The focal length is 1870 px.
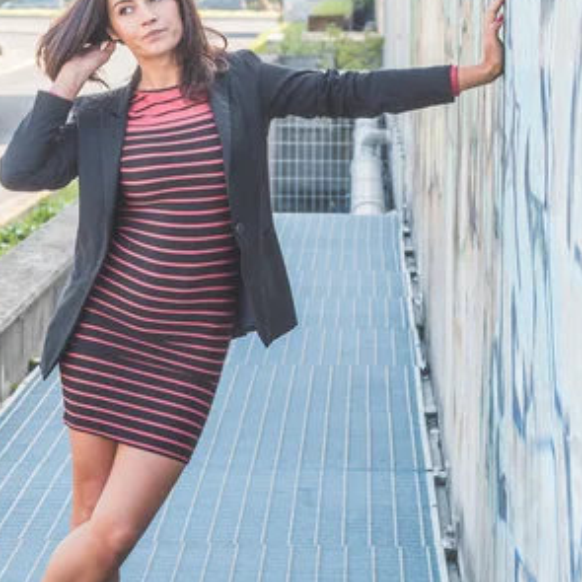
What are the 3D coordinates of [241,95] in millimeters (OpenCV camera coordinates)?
(-113, -448, 4291)

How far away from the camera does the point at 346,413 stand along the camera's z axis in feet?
25.9

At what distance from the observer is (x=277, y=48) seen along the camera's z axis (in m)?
29.3

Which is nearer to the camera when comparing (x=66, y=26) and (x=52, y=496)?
(x=66, y=26)

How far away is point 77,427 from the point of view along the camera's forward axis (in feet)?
14.2

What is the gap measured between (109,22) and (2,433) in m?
3.46

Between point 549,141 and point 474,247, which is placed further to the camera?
point 474,247

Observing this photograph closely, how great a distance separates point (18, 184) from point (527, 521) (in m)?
1.46

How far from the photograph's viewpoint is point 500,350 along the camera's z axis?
429 cm

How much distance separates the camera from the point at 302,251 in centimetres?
1238

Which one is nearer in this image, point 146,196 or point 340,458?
point 146,196

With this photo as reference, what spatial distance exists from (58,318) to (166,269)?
0.28 meters

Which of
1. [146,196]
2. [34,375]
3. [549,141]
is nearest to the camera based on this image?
[549,141]

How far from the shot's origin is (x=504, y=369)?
13.7 feet

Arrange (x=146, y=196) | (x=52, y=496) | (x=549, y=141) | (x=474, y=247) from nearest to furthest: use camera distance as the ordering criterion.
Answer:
(x=549, y=141) → (x=146, y=196) → (x=474, y=247) → (x=52, y=496)

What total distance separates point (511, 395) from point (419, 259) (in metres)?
6.53

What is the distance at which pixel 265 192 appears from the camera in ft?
14.1

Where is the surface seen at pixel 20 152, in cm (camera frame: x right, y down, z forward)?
(-61, -31, 426)

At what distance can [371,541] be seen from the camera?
6.12 meters

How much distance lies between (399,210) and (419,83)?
32.3ft

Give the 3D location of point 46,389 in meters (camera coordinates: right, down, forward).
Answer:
(-1.09, 0.44, 8.31)

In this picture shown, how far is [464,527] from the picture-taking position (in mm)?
5463

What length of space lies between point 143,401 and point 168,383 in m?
0.07
